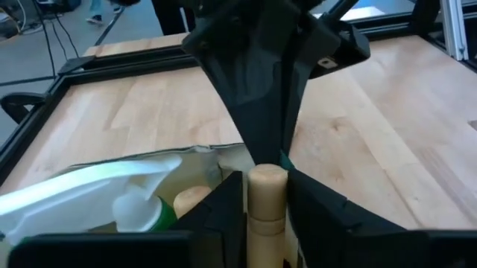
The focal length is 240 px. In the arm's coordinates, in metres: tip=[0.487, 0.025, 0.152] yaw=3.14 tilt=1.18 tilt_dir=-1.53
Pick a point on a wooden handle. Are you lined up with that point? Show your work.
Wooden handle: pixel (266, 197)
Going straight down, the gripper lands at: (262, 178)
Error right in the picture: about 0.001 m
Error up in the picture: about -0.013 m
Picture right, in the arm's axes = (cos(yaw), sin(yaw)) = (cos(3.14), sin(3.14)) = (-1.000, 0.002)
Picture up, in the arm's axes = (-sin(yaw), cos(yaw)) = (-0.002, -1.000)
Move = error right * picture right + error up * picture up = 0.001 * (-1.000, 0.002) + (-0.013) * (-0.002, -1.000) = (-0.001, 0.013) m
Goal = tip + move = (0.487, 0.025) + (-0.001, 0.013) = (0.486, 0.038) m
Length of the move = sqrt((-0.001)^2 + 0.013^2) = 0.013 m
Lined up (within 0.02 m)? 0.013 < 0.02, so yes
